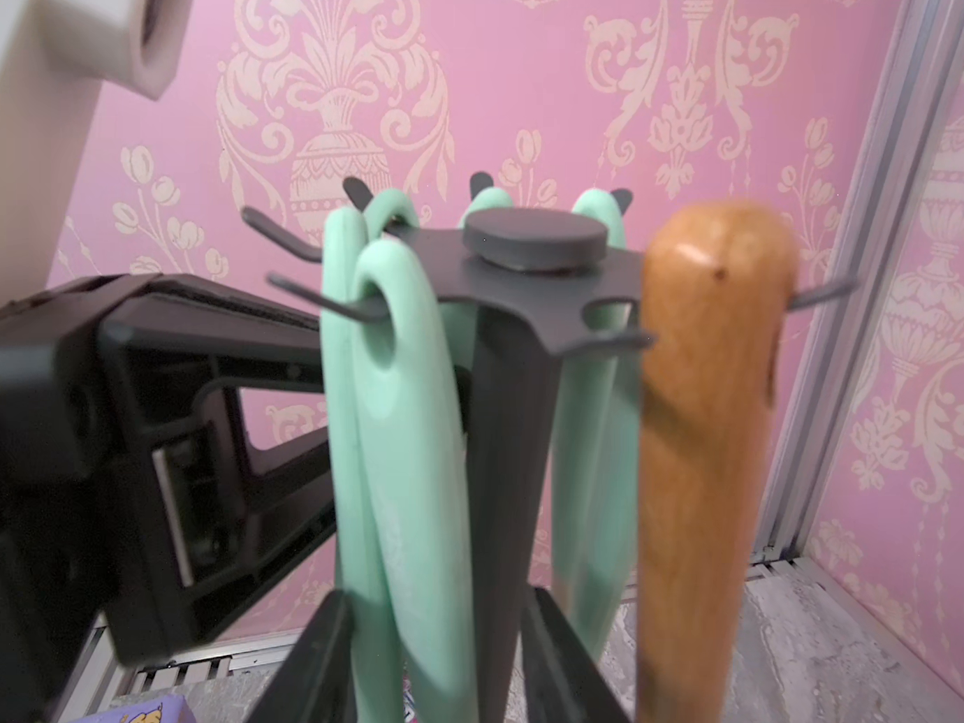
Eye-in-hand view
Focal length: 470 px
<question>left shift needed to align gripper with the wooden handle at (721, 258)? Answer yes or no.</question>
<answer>no</answer>
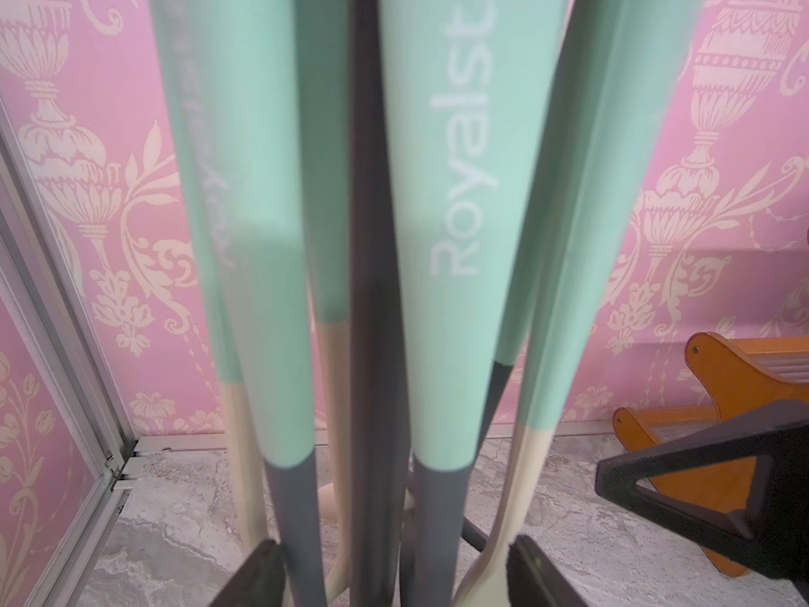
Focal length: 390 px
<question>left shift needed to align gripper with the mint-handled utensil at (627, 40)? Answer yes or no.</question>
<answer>no</answer>
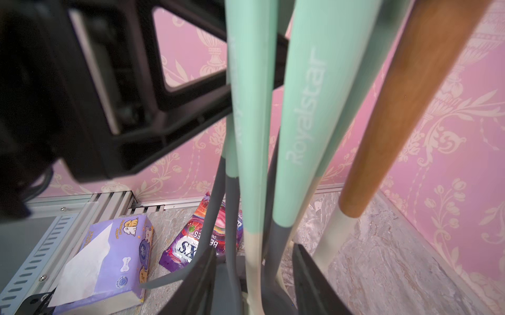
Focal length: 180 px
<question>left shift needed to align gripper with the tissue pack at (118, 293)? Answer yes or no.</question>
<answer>yes</answer>
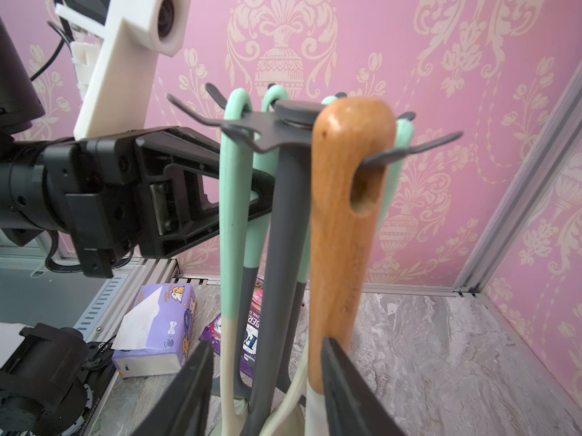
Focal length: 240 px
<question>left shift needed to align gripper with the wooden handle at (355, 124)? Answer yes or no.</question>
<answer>no</answer>
